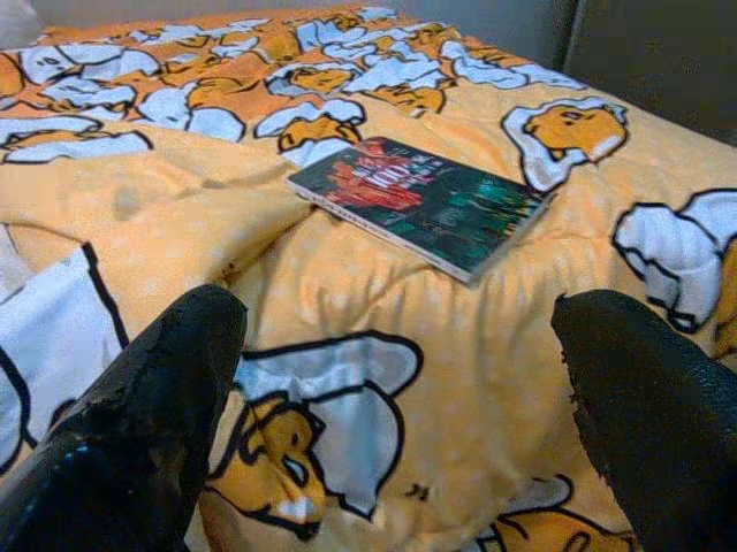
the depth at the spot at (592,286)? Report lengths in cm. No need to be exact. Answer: 36 cm
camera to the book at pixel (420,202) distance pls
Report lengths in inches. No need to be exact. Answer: 16 in
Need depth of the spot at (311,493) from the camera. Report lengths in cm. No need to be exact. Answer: 30 cm
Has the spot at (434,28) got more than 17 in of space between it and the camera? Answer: yes
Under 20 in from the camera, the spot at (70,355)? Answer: yes
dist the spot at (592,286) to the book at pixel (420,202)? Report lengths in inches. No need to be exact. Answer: 6 in
